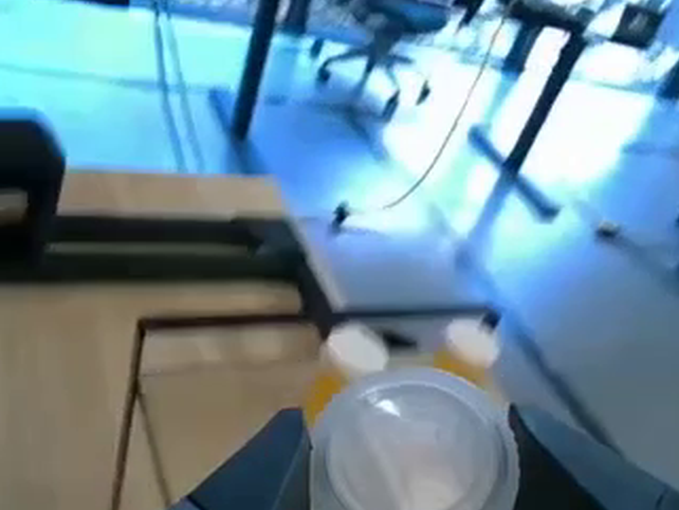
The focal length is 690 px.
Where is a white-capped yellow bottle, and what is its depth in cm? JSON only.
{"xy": [466, 358], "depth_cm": 30.4}
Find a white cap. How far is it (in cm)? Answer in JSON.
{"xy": [354, 348], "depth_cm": 28.3}
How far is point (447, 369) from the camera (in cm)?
31.1
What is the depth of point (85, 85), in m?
2.676
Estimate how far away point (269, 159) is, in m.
2.673
